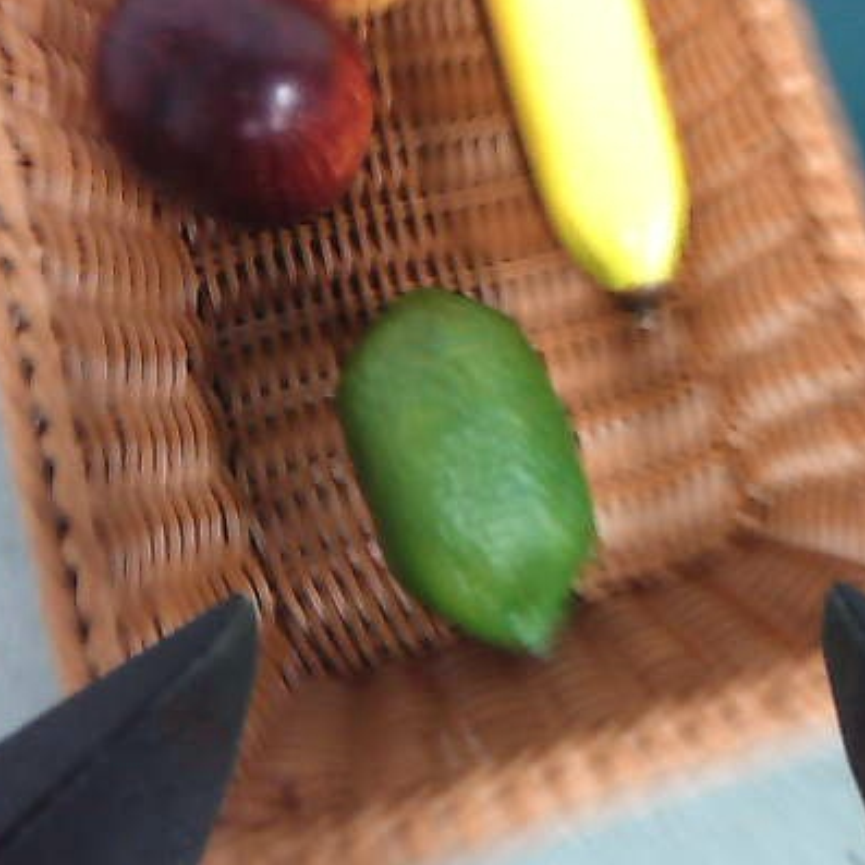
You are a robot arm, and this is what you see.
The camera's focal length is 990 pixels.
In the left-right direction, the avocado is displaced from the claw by 18 mm left.
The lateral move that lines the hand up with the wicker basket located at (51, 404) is 103 mm left.
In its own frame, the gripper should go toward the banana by 6 mm right and 56 mm up.
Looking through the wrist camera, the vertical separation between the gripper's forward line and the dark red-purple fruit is 55 mm up.
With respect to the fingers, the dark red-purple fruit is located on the left.
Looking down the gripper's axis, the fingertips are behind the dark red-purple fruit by 122 mm.
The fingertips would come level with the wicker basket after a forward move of 86 mm.
